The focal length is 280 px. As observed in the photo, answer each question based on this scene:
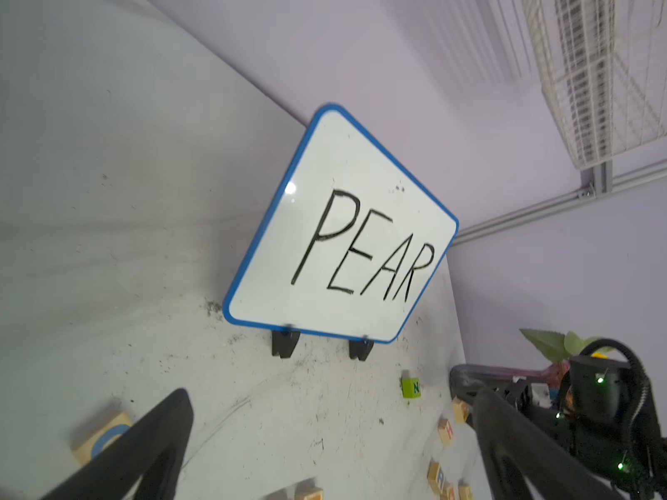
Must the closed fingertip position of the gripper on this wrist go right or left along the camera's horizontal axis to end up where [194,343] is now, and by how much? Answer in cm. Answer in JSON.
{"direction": "left", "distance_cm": 12.8}

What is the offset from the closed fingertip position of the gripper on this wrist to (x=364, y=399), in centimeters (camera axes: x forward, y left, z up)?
(31.3, -4.4, -15.3)

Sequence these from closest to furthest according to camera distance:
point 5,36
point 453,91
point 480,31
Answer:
point 5,36, point 480,31, point 453,91

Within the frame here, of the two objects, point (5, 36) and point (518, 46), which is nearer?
point (5, 36)

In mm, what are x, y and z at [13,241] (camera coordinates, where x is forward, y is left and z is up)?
(191, 215, 6)

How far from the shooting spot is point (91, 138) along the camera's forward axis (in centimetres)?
24.0

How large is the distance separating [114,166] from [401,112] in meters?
0.427

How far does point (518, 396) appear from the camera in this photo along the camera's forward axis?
40.7 centimetres

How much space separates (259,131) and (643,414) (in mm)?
563

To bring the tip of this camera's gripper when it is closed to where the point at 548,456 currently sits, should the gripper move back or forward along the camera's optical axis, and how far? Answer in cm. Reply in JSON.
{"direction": "back", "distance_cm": 3.0}

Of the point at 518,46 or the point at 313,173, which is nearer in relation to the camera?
the point at 313,173

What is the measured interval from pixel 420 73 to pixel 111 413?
52.3cm

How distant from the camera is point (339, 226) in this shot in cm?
29.5

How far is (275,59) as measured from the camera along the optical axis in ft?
1.319

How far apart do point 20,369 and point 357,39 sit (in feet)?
1.513

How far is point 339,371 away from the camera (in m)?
0.385

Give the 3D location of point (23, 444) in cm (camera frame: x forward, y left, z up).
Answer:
(17.1, 18.6, -10.9)

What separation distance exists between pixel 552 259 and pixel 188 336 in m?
0.853

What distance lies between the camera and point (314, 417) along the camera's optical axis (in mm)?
334

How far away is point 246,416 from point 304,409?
0.249 feet

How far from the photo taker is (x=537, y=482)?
6.8 centimetres

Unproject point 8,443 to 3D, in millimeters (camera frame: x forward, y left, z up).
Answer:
(168, 191, -107)

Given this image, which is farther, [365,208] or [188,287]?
[365,208]

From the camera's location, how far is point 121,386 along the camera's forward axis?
213 millimetres

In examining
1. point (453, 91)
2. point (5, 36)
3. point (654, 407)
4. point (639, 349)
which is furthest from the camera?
point (639, 349)

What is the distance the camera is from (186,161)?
30.0 centimetres

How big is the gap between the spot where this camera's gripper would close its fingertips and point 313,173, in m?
0.194
